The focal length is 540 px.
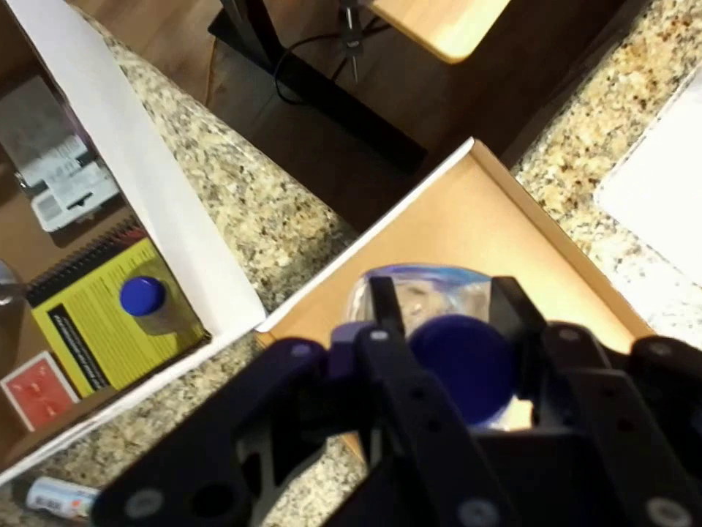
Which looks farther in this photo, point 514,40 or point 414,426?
point 514,40

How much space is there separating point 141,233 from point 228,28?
966 millimetres

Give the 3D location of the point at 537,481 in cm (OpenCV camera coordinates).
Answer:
(3.0, 3.5, 8.7)

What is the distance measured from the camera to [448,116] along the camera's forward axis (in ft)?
4.59

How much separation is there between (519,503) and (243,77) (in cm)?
147.7

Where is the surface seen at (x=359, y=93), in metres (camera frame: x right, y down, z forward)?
(0.022, -0.448, 1.412)

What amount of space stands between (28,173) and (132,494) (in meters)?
0.64

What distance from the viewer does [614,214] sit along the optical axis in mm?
619

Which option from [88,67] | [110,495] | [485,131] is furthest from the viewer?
[485,131]

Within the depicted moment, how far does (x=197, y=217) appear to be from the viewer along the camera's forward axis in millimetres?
542

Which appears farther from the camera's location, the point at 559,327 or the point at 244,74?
the point at 244,74

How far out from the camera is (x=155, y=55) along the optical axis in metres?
1.43

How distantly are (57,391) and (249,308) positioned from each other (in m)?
0.26

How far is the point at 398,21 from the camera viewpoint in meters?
0.52

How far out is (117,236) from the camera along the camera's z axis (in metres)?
0.60

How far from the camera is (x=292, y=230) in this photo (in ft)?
2.03

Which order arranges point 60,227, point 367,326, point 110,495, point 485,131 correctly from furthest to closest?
point 485,131 > point 60,227 > point 367,326 > point 110,495

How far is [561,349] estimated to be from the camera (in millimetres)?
125

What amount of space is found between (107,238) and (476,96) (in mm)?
1077

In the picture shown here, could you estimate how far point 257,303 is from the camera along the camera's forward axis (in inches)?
22.73

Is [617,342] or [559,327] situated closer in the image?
[559,327]

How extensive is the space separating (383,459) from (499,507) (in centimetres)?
2.6

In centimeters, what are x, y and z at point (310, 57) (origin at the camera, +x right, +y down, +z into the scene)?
(-10.7, -54.1, 140.7)
